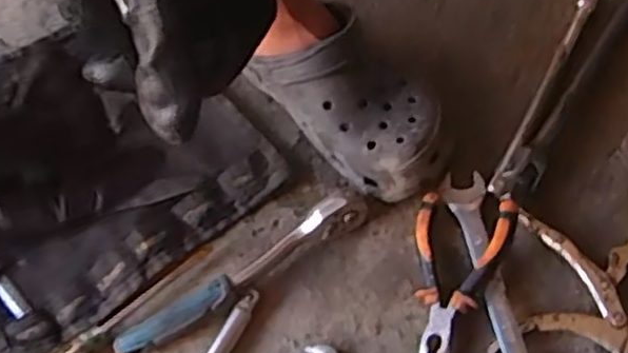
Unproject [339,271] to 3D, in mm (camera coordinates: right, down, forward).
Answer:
(23, 74, 584)

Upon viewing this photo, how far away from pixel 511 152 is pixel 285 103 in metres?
0.20

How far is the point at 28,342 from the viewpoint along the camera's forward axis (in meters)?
0.58

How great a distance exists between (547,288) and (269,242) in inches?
8.80

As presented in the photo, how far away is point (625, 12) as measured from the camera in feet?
2.13

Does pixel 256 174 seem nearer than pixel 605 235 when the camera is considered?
No

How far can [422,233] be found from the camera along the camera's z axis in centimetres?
56.5

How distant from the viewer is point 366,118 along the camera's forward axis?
0.59 m

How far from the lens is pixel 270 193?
62.0cm

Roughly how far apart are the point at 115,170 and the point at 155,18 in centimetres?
9.5

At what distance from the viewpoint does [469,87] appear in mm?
655

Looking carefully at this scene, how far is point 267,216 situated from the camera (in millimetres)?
617

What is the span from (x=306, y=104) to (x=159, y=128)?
0.953ft

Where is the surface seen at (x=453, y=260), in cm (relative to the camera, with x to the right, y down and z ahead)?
(10.9, 6.6, 56.5)

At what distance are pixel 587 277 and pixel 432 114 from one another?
18.1 centimetres

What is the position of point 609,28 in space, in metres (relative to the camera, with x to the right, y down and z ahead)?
(0.275, -0.138, 0.639)

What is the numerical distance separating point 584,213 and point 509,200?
0.07 metres

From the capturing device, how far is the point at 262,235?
61.1 cm

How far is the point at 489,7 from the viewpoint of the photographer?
695 mm
